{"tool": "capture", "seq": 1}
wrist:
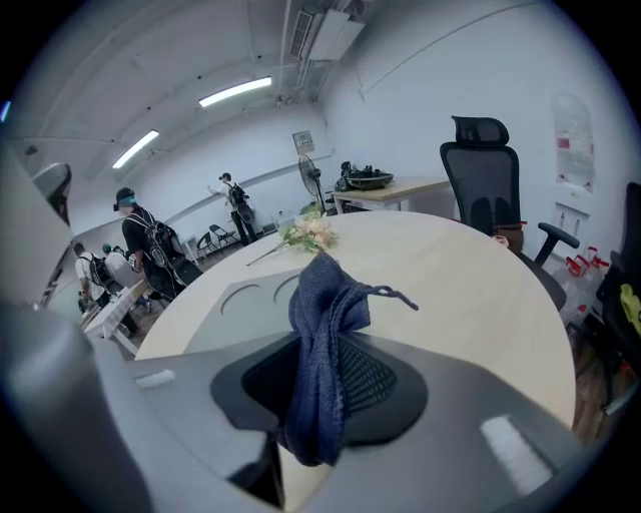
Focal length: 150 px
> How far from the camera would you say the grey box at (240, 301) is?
24.6 centimetres, roughly.
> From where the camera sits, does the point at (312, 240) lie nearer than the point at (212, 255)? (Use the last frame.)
yes
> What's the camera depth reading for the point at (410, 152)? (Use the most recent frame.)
Maybe 162.1 centimetres.
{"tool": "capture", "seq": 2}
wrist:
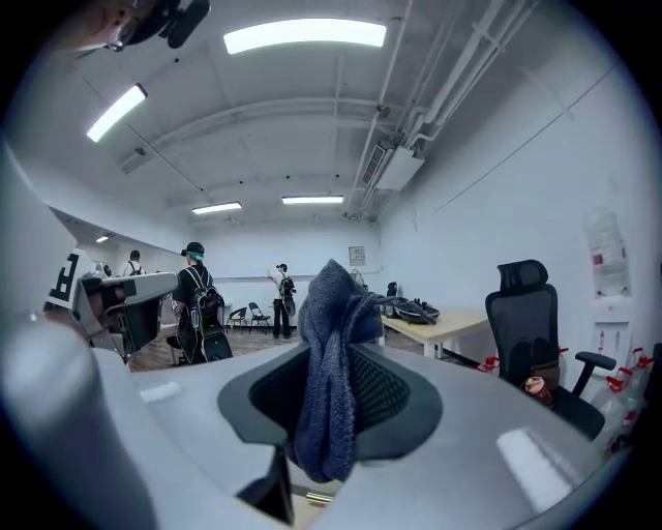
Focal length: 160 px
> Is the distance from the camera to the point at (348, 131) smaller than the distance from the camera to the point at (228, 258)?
yes
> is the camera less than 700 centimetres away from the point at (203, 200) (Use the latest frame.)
yes
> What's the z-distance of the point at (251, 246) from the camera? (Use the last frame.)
Approximately 448.2 centimetres.
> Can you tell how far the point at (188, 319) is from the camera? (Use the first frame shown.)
It's roughly 30.6 centimetres from the lens.
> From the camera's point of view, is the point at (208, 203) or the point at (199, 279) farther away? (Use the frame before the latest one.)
The point at (208, 203) lies farther out.
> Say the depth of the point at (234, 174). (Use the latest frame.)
It's about 277.4 centimetres away.
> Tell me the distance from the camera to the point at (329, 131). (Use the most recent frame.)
211.6 centimetres, roughly.
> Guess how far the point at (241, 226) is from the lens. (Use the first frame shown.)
Close to 349.0 centimetres.
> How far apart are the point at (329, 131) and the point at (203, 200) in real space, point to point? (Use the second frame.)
Roughly 351.7 centimetres.
